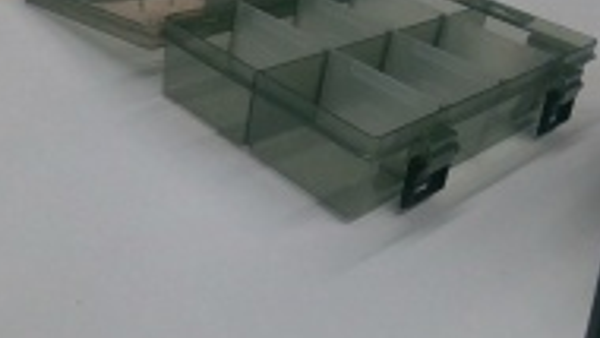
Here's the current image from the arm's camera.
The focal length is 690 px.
Quick one: depth of the spot at (x=459, y=270), in cm? Tell me briefly.
Around 27.9cm.

Depth to the spot at (x=143, y=279), please. (Unit: cm) Tell me briefly.
Its depth is about 24.2cm.

What's farther from the viewpoint: the spot at (x=178, y=232) or the spot at (x=535, y=203)? Tell me briefly.
Farther: the spot at (x=535, y=203)

What's the spatial distance between the spot at (x=459, y=270) and the spot at (x=535, y=203), in cm? Tell me briefly.
Approximately 7.1cm.

Between the spot at (x=178, y=232) and the spot at (x=175, y=247), how far is it, in cm? Tell me briefly.
About 0.9cm.

Please tell me the depth of the spot at (x=225, y=42) as seen from the camera. (Unit: cm) Tell me briefly.
It's roughly 36.3cm from the lens.

Camera distance of the spot at (x=175, y=247), in cm? Tell me briefly.
25.9cm from the camera.

Depth estimate for the spot at (x=292, y=48), please. (Unit: cm) Tell me briefly.
Roughly 34.6cm from the viewpoint.

